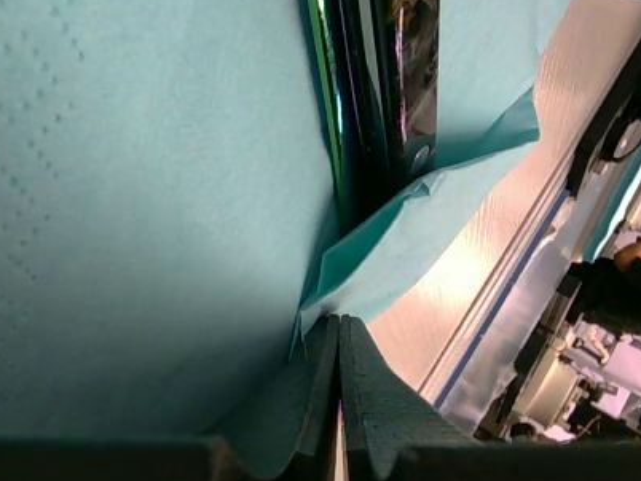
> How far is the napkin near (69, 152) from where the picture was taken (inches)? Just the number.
2.6
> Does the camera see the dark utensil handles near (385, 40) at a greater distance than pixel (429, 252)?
nope
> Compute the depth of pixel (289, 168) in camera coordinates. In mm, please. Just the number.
104
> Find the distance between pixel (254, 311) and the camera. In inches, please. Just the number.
4.7
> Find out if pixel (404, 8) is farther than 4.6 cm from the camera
yep
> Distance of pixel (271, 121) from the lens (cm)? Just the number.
9.4
